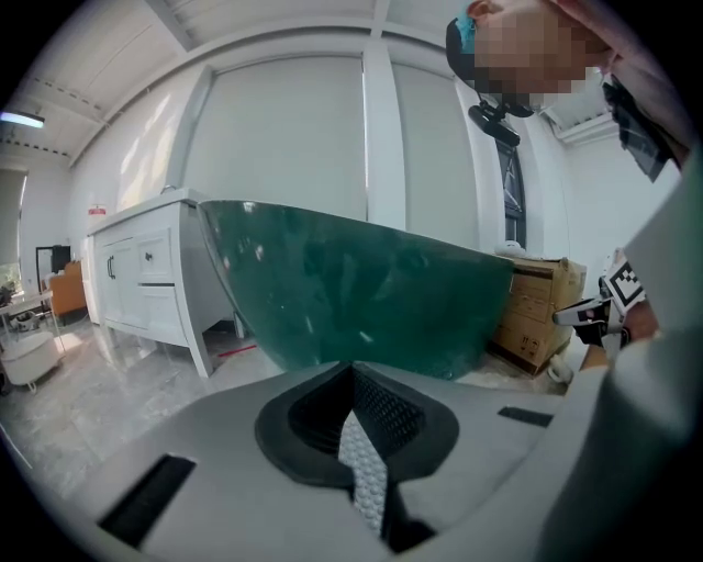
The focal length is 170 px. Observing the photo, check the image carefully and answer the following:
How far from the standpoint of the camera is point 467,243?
122.3 centimetres

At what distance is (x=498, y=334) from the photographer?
0.69m

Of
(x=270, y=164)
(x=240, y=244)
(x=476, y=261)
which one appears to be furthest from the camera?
(x=270, y=164)

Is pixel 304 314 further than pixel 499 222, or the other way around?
pixel 499 222

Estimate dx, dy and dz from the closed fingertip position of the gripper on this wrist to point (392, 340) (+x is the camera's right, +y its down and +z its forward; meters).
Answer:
(0.098, 0.097, 0.287)

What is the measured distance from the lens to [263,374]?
642mm

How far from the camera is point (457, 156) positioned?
1.09 metres

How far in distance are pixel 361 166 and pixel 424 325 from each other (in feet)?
3.76

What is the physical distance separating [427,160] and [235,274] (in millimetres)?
1502

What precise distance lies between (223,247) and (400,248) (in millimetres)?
357

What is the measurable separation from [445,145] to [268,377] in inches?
79.76

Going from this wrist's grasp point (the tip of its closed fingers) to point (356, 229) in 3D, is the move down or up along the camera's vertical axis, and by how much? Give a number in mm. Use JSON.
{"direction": "up", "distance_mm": 146}

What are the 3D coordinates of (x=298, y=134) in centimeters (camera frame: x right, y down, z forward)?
(-38.5, -108.4, 95.7)

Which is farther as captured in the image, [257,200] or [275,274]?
[257,200]

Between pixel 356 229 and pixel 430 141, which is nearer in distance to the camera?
pixel 356 229

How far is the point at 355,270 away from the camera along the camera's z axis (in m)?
0.32

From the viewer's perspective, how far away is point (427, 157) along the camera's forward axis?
108.3 cm

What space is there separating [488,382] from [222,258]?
39.97 inches

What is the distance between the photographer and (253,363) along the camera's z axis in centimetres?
71.3

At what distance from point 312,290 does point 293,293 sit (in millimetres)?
38

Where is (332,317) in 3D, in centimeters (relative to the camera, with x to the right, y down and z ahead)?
(-3.9, 7.8, 34.5)

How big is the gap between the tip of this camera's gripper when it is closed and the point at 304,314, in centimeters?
24.7

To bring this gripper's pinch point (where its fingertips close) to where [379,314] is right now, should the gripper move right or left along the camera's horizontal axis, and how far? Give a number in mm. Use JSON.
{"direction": "right", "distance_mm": 57}

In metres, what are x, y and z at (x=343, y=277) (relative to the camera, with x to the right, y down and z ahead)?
(-0.014, -0.008, 0.318)

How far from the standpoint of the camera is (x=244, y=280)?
0.986 ft

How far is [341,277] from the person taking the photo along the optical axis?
318 millimetres

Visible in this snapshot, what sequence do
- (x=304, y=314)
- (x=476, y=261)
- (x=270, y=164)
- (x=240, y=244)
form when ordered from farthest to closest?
(x=270, y=164), (x=476, y=261), (x=304, y=314), (x=240, y=244)
